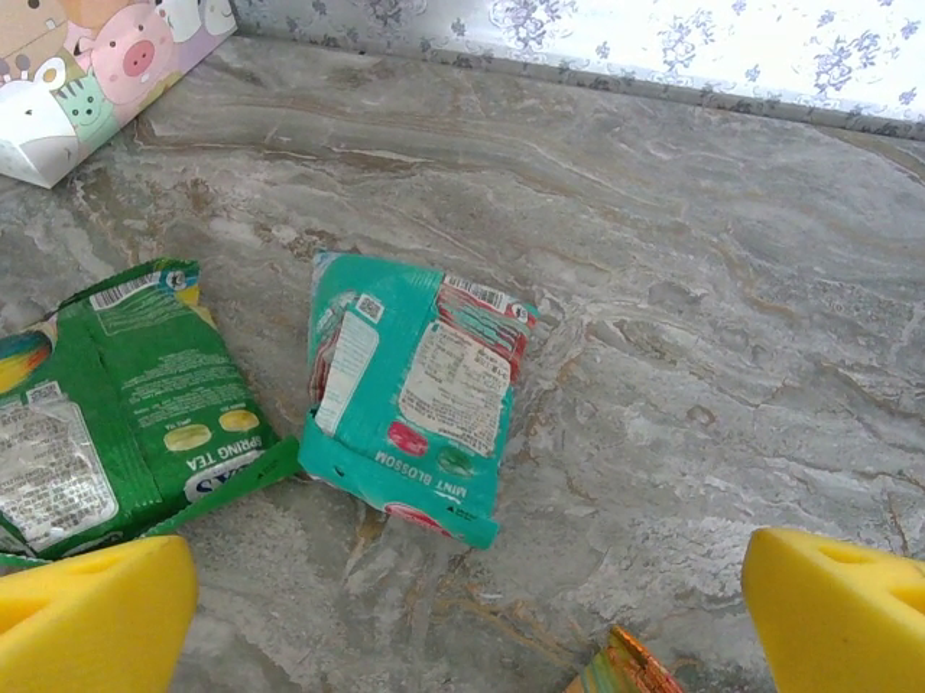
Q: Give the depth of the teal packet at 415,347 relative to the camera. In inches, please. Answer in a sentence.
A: Along the camera's viewing axis, the teal packet at 415,347 is 10.3 in out.
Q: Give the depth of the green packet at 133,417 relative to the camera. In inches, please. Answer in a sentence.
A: Along the camera's viewing axis, the green packet at 133,417 is 9.4 in out.
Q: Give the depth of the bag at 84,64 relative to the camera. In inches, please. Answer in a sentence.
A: Along the camera's viewing axis, the bag at 84,64 is 13.7 in out.
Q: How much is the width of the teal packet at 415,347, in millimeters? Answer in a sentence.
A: Side to side, the width of the teal packet at 415,347 is about 99 mm.
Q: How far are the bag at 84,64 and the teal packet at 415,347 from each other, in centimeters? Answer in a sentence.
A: From the bag at 84,64 to the teal packet at 415,347 it is 29.0 cm.
